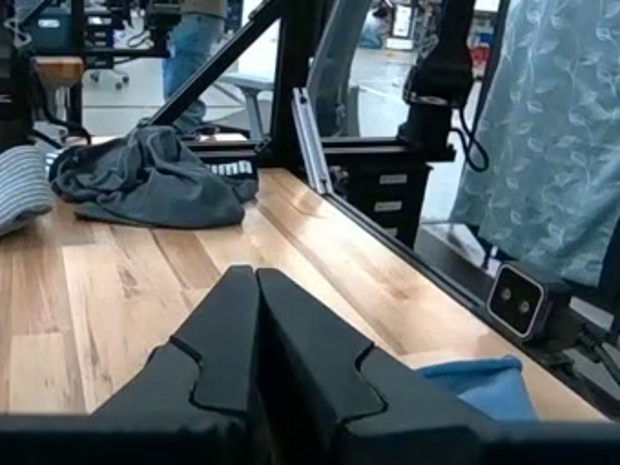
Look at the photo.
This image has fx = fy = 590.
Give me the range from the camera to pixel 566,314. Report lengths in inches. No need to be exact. 20
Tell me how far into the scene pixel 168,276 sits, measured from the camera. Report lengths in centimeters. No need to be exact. 54
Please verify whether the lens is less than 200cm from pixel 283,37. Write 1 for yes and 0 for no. 1
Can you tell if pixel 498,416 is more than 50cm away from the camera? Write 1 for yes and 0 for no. 0
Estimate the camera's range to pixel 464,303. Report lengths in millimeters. 569
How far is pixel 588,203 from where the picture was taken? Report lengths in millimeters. 2434
